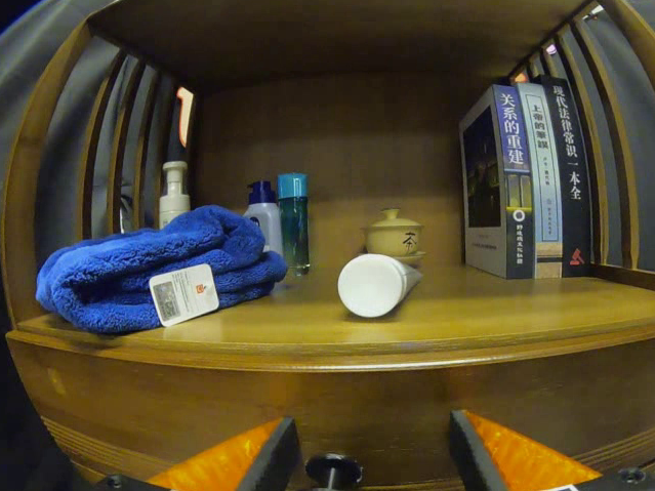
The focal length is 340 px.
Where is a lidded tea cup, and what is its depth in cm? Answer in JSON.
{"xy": [394, 235], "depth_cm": 43.1}
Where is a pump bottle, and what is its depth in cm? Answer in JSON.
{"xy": [174, 194], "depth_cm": 39.5}
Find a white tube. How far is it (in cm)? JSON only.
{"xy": [377, 285], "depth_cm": 19.6}
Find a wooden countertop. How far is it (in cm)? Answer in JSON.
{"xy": [533, 312], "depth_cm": 19.7}
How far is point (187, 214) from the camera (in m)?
0.23
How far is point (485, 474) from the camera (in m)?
0.09
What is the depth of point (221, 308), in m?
0.24
